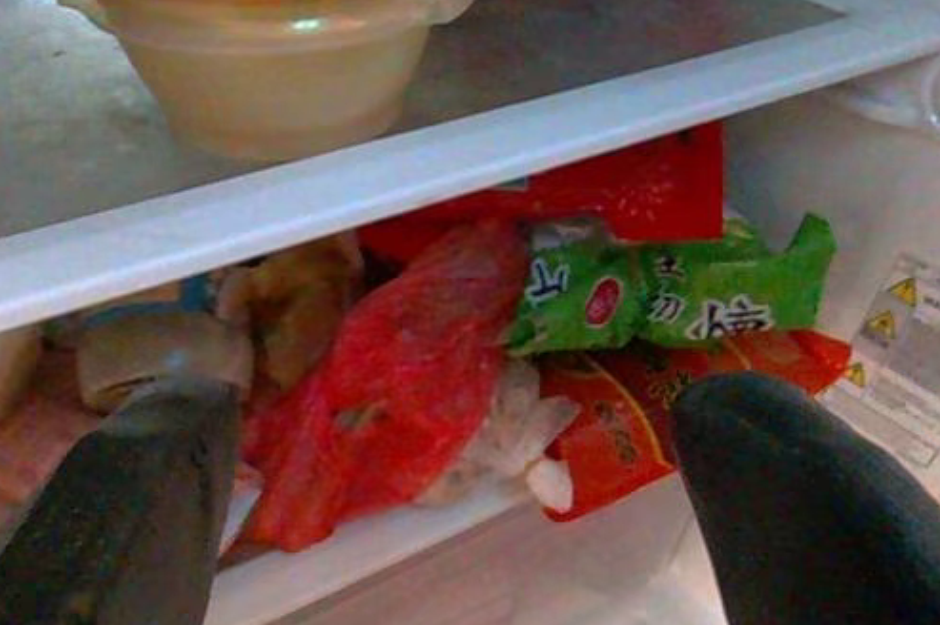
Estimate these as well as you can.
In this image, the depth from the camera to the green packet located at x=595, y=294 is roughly 35.0 cm.
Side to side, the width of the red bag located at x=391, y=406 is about 7.4 cm.
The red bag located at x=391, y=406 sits 33.5 cm from the camera.
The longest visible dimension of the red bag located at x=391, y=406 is 17.5 cm.
